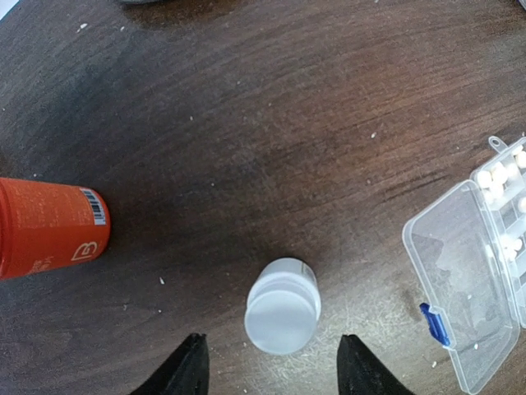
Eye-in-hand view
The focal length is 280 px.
the orange bottle at <53, 224> camera depth (centimetres) ... 11.4
Tool tip up/down in camera frame to the white cap at <283, 304> ... up
the orange bottle at <53, 224> left or right of hand ... left
Vertical end effector aim correction toward the orange bottle at <53, 224> (wrist cam) ... up
fingertip-to-white cap at <283, 304> lateral offset (centimetres) ... 0.4 to the right
forward gap from fingertips along the gripper's axis to the white cap at <283, 304> (centimetres) ... 1.3
